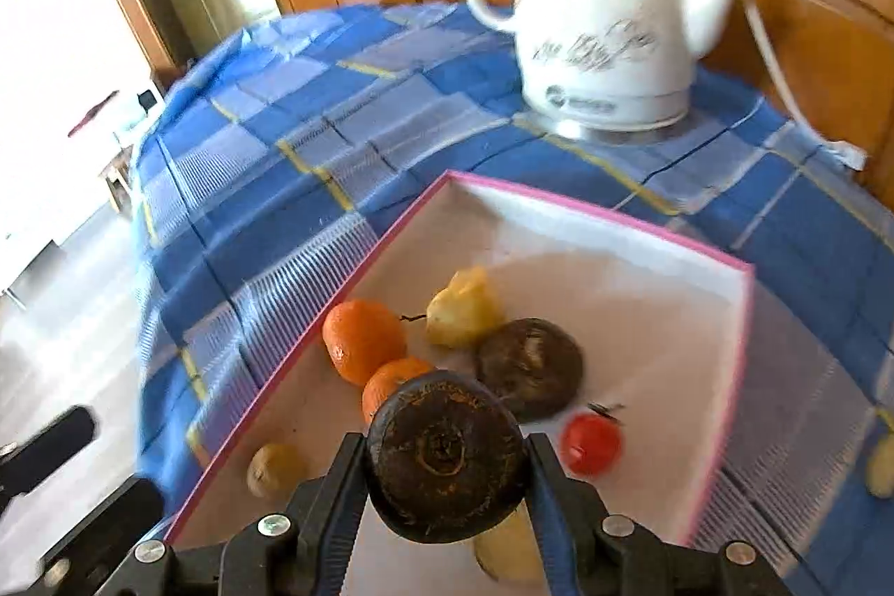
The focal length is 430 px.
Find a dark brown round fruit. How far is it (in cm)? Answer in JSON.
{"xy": [447, 470], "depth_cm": 10.3}
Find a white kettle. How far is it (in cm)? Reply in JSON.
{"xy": [611, 32], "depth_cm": 22.3}
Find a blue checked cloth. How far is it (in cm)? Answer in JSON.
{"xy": [285, 155], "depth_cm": 35.1}
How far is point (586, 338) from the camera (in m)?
0.208
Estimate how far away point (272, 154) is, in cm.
35.2
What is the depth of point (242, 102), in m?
0.510
